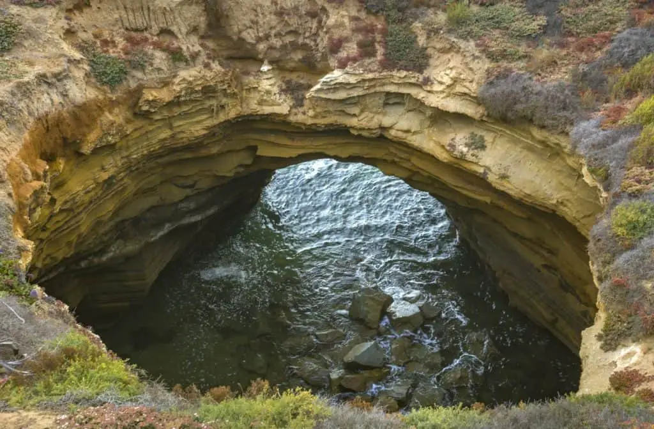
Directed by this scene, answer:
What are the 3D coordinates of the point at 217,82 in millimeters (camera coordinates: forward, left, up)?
(15938, 3475, 4174)

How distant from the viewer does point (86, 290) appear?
1831 cm

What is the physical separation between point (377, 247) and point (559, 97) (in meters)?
10.7

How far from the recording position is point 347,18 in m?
16.5

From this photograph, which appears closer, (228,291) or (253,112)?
(253,112)

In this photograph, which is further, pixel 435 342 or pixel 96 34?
pixel 435 342

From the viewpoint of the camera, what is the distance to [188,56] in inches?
621

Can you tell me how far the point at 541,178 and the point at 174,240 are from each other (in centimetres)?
1371

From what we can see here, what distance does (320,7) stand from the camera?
16531 millimetres

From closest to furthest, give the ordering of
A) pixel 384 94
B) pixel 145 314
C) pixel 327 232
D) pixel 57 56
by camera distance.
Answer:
pixel 57 56 < pixel 384 94 < pixel 145 314 < pixel 327 232

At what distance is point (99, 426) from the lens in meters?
6.76

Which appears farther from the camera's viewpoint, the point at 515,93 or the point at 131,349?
the point at 131,349

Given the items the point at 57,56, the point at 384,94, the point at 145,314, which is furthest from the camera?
the point at 145,314

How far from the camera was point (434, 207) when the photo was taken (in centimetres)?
2441

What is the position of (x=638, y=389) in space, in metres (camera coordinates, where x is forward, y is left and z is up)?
(7.70, -4.77, -2.68)

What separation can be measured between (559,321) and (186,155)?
13.9 meters

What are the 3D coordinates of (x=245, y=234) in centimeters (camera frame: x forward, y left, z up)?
(2327, 377, -95)

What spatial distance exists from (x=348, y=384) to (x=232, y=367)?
409 centimetres

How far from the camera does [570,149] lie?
498 inches

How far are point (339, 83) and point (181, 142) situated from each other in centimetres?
544

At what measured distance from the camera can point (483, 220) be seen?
18.3 m

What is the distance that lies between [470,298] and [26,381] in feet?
52.2

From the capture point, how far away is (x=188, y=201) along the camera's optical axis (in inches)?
754
